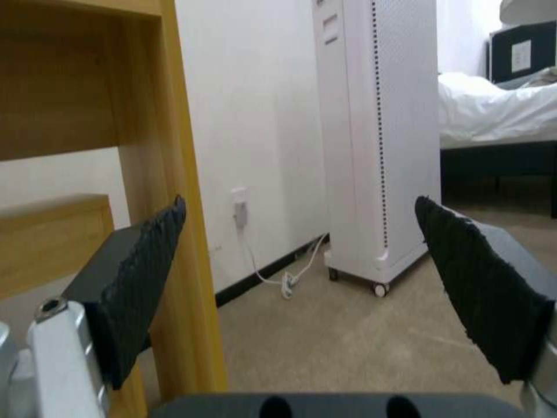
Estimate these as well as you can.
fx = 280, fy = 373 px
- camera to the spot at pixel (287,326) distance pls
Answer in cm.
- It's 111.9 cm away.
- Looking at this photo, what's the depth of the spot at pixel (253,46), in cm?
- 138.2 cm, roughly.
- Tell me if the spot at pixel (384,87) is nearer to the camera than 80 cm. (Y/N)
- N
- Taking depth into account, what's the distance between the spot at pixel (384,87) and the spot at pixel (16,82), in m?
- 1.073 m
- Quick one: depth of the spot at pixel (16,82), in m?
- It's 0.573 m away.
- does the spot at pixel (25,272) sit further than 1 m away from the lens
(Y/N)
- N
